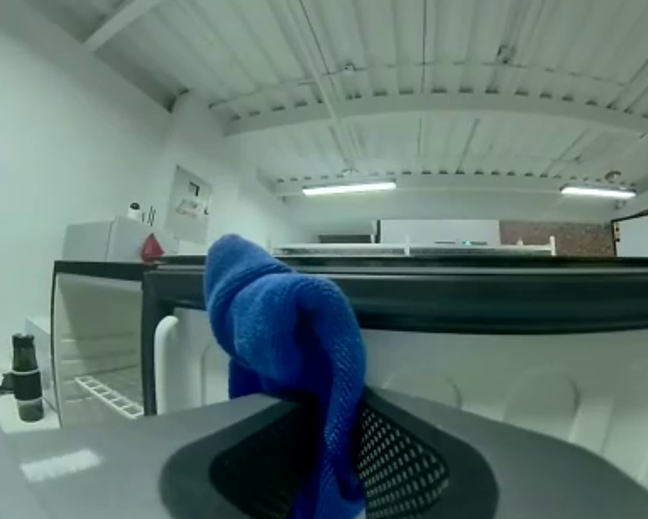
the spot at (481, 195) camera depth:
3.25 meters
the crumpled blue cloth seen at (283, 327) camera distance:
0.08 meters
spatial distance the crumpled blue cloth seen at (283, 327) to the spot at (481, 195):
4.01 meters
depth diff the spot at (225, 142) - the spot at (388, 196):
-1.21 meters
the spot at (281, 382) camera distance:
0.08 meters
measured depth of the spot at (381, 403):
0.07 meters
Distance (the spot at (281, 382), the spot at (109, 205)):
2.18 meters
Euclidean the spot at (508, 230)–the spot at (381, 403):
4.03 meters
